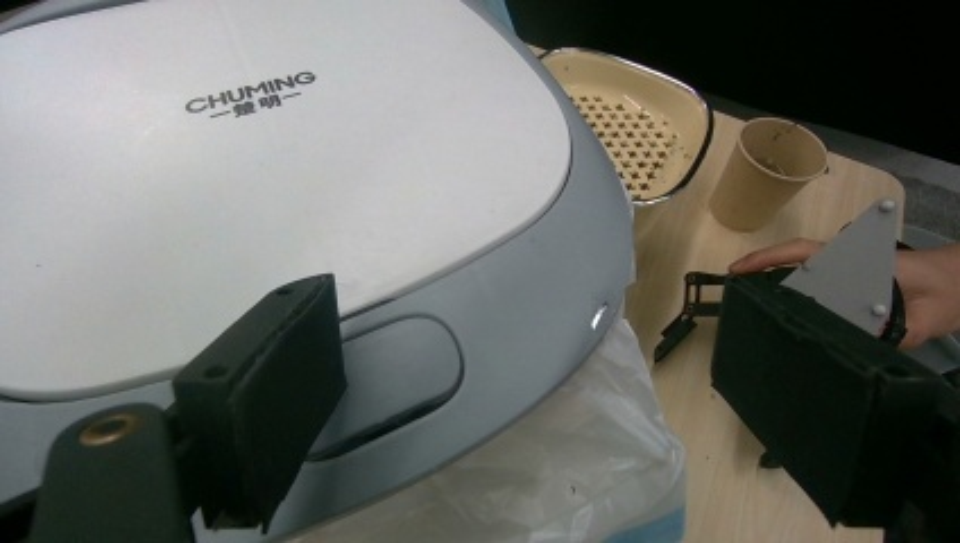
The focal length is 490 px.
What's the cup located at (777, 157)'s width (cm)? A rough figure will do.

7 cm

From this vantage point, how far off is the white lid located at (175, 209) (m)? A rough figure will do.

0.12 m

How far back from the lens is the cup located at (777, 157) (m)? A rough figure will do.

0.44 m

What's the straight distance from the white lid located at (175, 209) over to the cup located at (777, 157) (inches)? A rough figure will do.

19 in

